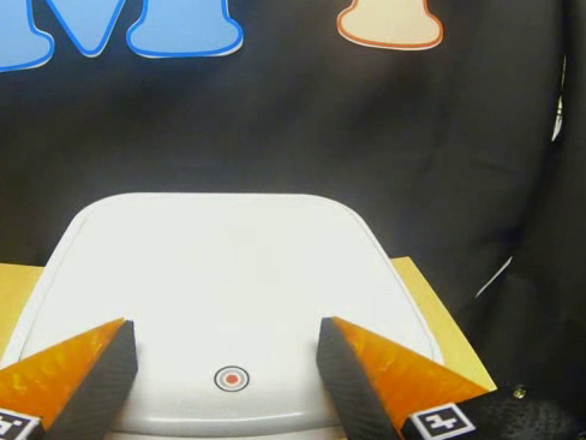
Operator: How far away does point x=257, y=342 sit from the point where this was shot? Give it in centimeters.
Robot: 17.6 cm
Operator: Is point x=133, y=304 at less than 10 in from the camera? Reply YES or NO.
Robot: YES
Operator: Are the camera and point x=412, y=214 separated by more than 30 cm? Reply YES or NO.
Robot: YES
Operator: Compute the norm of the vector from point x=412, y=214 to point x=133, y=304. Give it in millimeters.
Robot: 558 mm
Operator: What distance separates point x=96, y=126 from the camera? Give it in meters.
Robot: 0.411 m
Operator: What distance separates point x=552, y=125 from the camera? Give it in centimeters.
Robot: 57.1 cm
